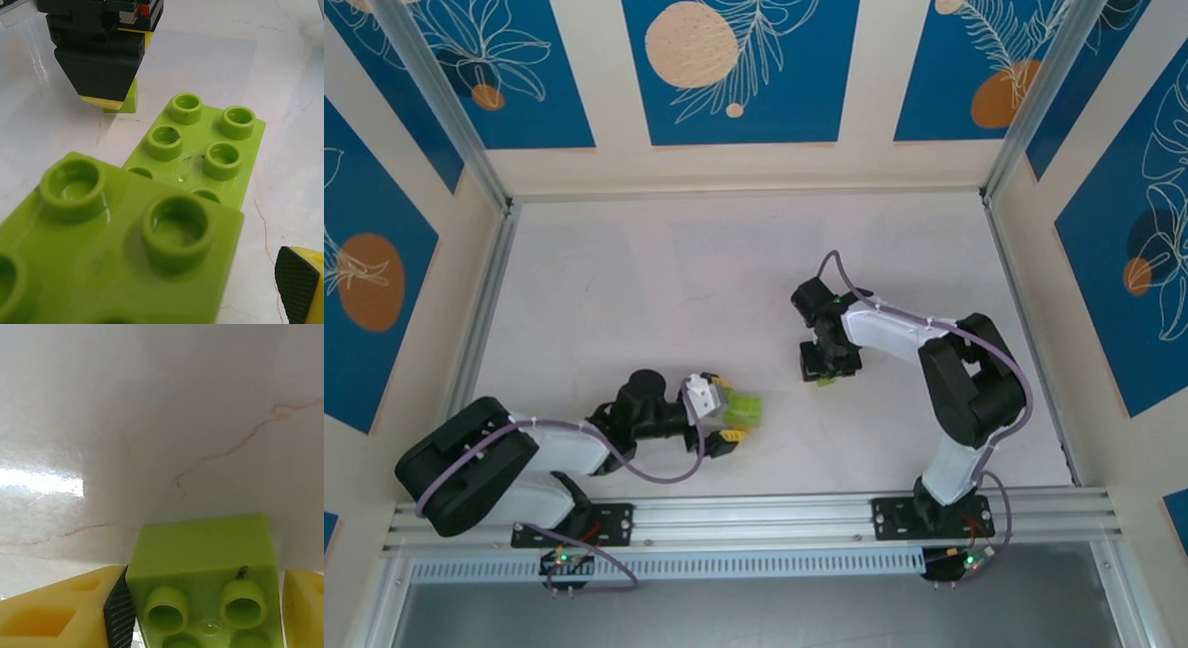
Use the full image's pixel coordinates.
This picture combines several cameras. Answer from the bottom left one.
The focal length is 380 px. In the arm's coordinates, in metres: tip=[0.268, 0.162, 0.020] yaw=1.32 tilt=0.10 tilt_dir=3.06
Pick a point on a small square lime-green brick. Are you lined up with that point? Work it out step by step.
Small square lime-green brick: pixel (205, 550)
Going straight down, the gripper lands at: (208, 584)
Gap right in the picture ≈ 0.000 m
Gap up in the picture ≈ 0.013 m
Picture right, in the arm's axes = (cos(yaw), sin(yaw)) = (cos(1.32), sin(1.32)) = (0.248, 0.969)
Picture up, in the arm's axes = (-sin(yaw), cos(yaw)) = (-0.969, 0.248)
Move = gap right × picture right + gap up × picture up = 0.000 × (0.248, 0.969) + 0.013 × (-0.969, 0.248) = (-0.013, 0.003) m
New position = tip + move = (0.268, 0.162) + (-0.013, 0.003) = (0.255, 0.165) m
Length of the move = √((-0.013)² + 0.003²) = 0.013 m
Lined up (within 0.02 m)? 0.013 < 0.02, so yes
